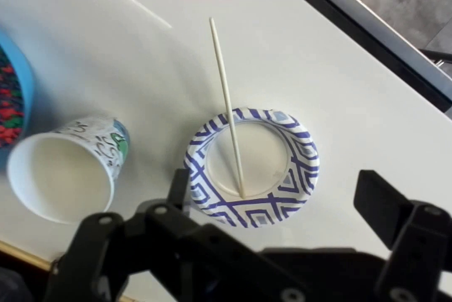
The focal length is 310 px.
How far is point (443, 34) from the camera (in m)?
1.095
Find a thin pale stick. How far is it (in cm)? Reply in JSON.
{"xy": [213, 26], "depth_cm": 31.0}
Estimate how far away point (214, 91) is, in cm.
34.2
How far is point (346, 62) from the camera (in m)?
0.325
